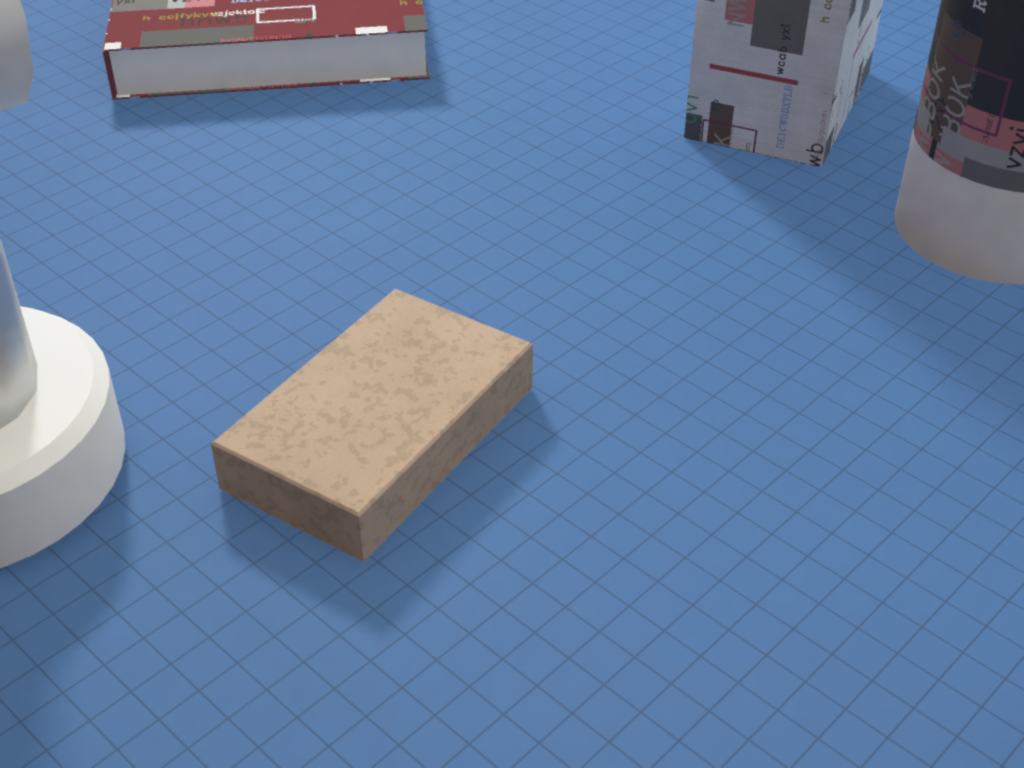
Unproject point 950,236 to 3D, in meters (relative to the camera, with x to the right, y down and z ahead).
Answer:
(0.166, -0.056, 0.511)

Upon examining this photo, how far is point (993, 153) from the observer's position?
18.97 inches

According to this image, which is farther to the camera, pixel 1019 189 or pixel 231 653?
pixel 1019 189

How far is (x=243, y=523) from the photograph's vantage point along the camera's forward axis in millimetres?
416

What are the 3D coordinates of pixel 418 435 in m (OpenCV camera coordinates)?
(-0.029, 0.016, 0.416)

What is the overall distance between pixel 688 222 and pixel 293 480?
218 millimetres

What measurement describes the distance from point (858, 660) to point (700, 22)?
0.29 meters

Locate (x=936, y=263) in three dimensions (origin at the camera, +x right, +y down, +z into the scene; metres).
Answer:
(0.164, -0.046, 0.521)

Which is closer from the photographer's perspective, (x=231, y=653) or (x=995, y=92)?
(x=231, y=653)

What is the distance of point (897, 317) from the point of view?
0.50 m

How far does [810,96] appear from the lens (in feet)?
1.83

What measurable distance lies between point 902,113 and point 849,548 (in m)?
0.28

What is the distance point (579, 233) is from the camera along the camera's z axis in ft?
1.76

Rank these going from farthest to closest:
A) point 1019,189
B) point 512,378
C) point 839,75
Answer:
point 839,75 → point 1019,189 → point 512,378

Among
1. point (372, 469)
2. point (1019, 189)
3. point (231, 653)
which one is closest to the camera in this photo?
point (231, 653)

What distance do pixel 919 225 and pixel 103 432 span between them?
31.2 cm

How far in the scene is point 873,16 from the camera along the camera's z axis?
1.972 feet

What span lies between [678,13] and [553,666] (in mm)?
419

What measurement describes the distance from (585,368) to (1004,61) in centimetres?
17.7

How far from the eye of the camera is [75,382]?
1.356 ft

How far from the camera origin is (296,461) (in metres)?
0.41

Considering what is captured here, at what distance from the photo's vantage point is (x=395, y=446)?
0.41 m

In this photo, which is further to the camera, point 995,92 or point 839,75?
point 839,75
